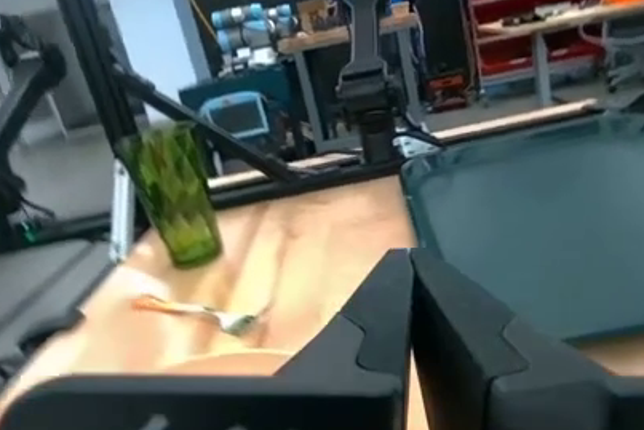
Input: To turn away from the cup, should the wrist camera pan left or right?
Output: right
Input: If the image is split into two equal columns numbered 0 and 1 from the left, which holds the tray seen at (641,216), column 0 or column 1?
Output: column 1
